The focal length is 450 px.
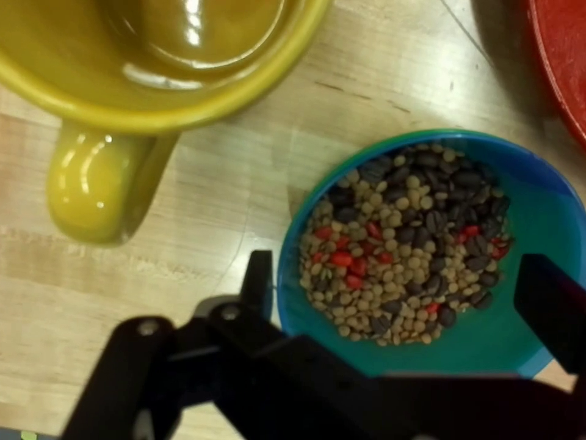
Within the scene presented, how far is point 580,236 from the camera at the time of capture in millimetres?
174

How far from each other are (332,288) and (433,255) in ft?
0.157

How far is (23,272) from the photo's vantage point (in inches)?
8.82

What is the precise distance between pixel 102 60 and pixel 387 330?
163mm

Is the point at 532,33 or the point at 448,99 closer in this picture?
the point at 532,33

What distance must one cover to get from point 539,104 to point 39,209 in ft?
0.766

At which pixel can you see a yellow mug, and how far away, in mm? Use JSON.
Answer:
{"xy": [130, 117], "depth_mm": 101}

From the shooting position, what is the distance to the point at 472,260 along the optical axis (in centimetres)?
20.4

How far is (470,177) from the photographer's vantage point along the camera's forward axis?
18.7 centimetres

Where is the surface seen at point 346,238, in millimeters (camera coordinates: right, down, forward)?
(23, 8, 192)

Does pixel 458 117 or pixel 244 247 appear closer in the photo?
pixel 458 117

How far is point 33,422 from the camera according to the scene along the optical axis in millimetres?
256

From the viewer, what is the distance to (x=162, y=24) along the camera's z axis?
0.587 ft

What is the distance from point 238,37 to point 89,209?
0.102m

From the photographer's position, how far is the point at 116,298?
9.03 inches

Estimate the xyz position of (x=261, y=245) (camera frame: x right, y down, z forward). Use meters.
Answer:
(-0.015, 0.012, 0.220)

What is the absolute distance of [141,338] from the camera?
103mm

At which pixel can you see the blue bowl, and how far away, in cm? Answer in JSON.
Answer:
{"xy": [551, 214], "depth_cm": 18.3}

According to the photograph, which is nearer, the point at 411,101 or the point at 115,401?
the point at 115,401
